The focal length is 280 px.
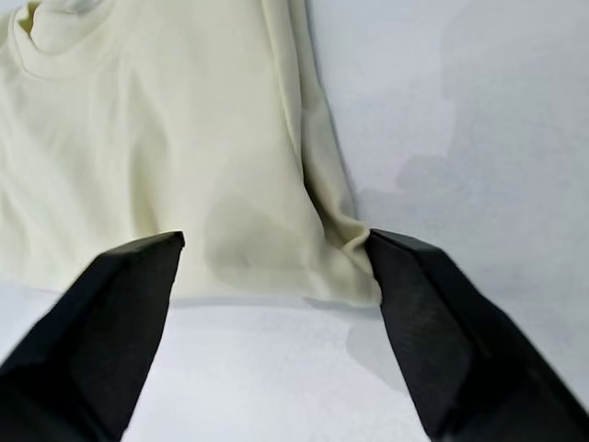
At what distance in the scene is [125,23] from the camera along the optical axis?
145 millimetres

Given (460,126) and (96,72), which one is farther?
(96,72)

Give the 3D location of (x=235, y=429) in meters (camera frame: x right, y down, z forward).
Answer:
(-0.031, 0.101, 0.145)

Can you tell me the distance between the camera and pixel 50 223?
0.189 metres

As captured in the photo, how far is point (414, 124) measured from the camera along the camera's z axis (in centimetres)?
10.3

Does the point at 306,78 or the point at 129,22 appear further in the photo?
the point at 129,22

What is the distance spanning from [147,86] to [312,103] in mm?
94

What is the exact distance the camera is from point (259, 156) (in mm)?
105

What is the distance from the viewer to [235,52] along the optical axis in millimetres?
113

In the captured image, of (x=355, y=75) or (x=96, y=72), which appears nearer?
(x=355, y=75)

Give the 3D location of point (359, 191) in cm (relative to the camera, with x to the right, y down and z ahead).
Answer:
(2.4, -1.6, 10.3)

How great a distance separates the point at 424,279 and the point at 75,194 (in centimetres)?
20.4

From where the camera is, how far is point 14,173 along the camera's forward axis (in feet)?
0.663

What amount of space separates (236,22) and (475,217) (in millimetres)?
116

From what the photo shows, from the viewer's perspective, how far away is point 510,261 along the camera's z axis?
9.0 cm

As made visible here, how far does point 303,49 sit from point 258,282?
92mm

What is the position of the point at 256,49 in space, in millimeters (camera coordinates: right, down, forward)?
(-15, -72, 108)

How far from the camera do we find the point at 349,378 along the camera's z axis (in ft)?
0.392

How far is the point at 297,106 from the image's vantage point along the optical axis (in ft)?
0.329

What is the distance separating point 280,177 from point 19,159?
215 mm

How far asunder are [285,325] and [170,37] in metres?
0.146
